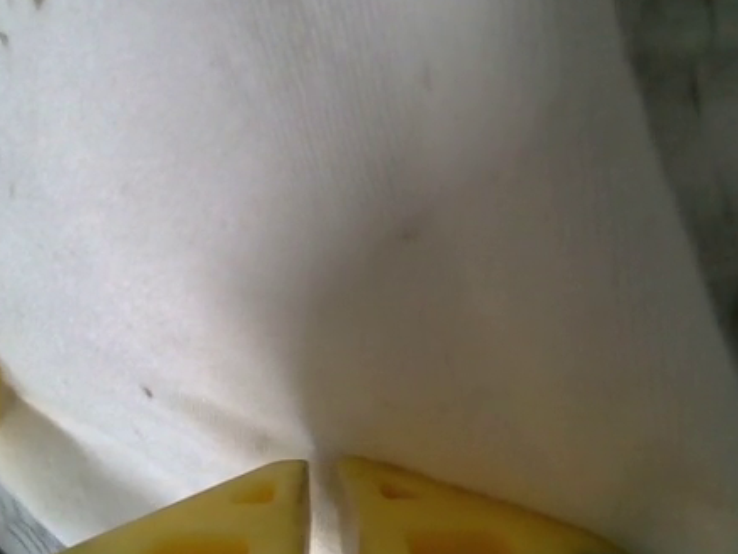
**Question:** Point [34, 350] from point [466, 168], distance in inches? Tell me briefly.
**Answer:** Approximately 5.4 inches.

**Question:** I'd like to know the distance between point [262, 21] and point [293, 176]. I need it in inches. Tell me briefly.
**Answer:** It comes to 0.7 inches.

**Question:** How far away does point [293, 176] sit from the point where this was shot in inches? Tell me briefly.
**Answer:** Maybe 3.2 inches.

